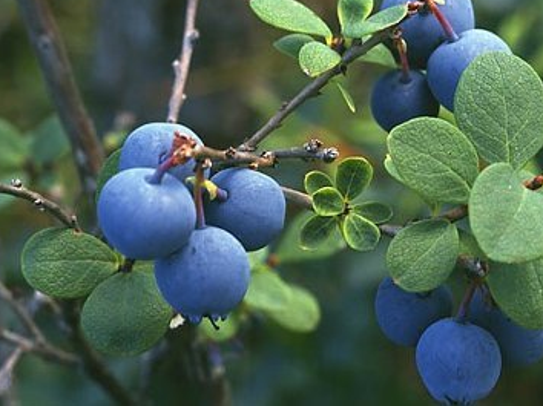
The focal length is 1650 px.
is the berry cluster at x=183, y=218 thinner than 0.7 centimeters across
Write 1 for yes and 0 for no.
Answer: 0
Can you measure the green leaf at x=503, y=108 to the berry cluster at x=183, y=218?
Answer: Just about 3.5 centimeters.
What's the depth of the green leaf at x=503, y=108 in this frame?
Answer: Maybe 16.4 centimeters.
